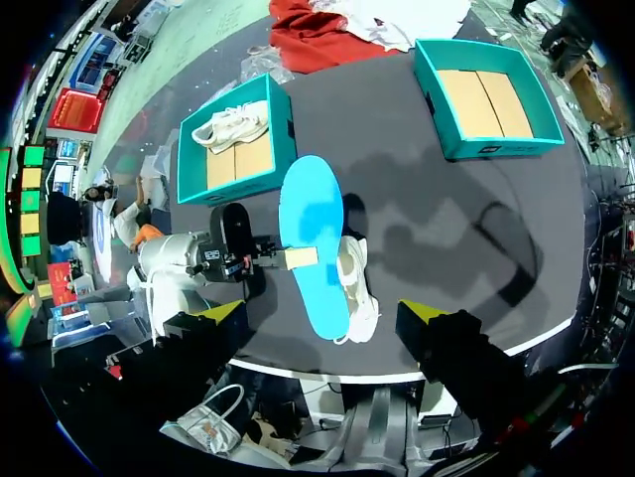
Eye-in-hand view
distance camera pixel (242, 142)

About 62.2 cm.

distance camera pixel (279, 396)

About 155.1 cm.

distance camera pixel (253, 92)

About 50.6 cm.

distance camera pixel (341, 138)

About 53.1 cm.

distance camera pixel (466, 287)

About 45.0 cm.

